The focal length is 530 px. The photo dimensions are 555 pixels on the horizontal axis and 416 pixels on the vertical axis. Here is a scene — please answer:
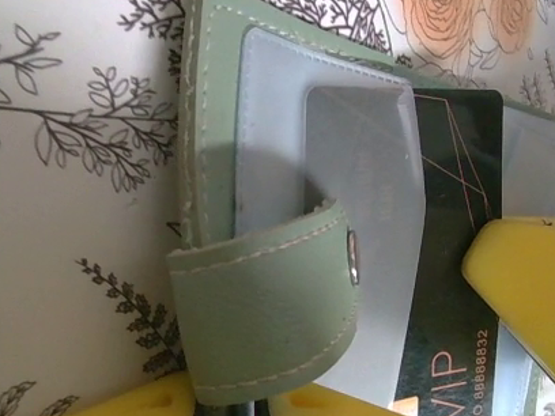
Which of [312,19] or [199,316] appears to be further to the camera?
[312,19]

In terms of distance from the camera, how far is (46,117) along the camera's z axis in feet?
0.229

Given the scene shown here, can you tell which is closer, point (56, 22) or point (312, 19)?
point (56, 22)

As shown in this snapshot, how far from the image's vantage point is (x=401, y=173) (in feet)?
0.378

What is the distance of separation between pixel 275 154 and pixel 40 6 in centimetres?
4.4

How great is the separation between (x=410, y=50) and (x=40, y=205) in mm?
95

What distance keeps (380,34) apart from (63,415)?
0.326ft

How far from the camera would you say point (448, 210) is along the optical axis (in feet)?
0.407

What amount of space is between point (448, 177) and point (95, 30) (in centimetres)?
8.3

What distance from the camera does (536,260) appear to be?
0.118 metres

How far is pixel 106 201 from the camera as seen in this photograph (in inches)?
3.08

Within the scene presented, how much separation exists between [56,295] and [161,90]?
3.5 cm

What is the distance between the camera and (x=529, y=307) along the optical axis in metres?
0.117

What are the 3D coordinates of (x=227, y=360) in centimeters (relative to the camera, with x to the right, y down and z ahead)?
(-0.7, 2.0, 7.1)

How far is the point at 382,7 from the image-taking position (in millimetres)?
120

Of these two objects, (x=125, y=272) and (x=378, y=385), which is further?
(x=378, y=385)

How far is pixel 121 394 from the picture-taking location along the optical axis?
3.06 inches

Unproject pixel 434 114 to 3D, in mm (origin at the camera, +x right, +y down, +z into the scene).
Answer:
(34, -20, 118)

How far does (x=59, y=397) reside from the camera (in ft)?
0.252

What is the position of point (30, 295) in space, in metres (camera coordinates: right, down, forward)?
(-0.035, 0.012, 0.072)

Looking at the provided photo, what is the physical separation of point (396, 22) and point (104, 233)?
0.085 meters
